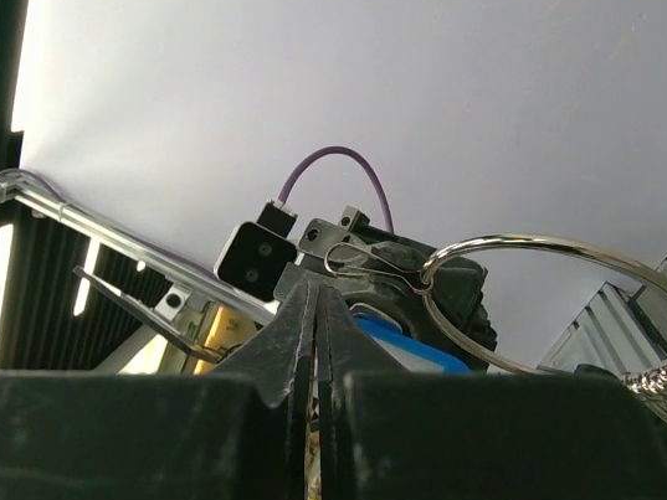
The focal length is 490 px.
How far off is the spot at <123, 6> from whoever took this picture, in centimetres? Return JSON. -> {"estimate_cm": 65.6}
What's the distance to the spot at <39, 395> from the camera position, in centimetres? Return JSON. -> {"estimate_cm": 3.3}
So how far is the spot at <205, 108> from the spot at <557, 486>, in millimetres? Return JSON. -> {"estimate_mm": 728}
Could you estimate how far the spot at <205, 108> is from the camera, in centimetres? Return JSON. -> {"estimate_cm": 69.5}
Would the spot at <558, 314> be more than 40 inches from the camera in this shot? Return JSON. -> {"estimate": false}
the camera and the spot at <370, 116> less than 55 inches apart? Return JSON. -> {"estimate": true}
